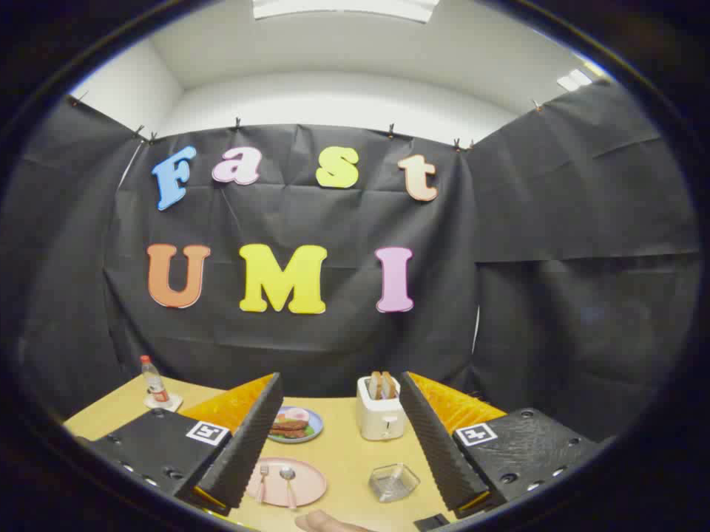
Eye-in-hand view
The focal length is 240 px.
Tell me how far into the scene the surface at (x=266, y=285) sits, measured from the camera.
A) 162.3 in
B) 34.7 in
C) 16.0 in
D) 75.0 in
Answer: B
The surface at (x=384, y=384) and the surface at (x=201, y=120): how much farther off is the second one?
A) 6.3 in
B) 3.1 in
C) 12.8 in
Answer: C
How far off is the surface at (x=425, y=182) from whoever took this picture?
A) 27.4 in
B) 17.8 in
C) 11.5 in
D) 42.2 in
Answer: D
Tell me the distance from the viewpoint to the surface at (x=286, y=202).
A) 37.1 in
B) 58.3 in
C) 23.6 in
D) 91.6 in
Answer: A
how far between the surface at (x=201, y=120) and the surface at (x=286, y=202)
A) 122.7 in
B) 36.7 in
C) 224.4 in
D) 67.1 in
Answer: B
Is the surface at (x=299, y=209) more distant from the camera than 20 in?
A) Yes
B) No
Answer: A
